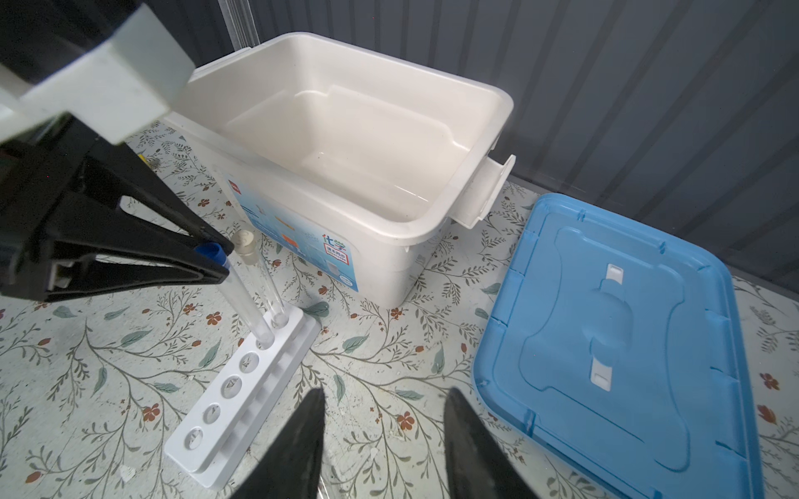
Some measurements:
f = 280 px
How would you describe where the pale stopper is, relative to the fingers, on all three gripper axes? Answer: 9 cm left, 0 cm up, 11 cm forward
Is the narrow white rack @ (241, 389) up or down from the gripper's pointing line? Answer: Down
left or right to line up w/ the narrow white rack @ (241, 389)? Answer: Left
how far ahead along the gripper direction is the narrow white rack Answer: 10 cm
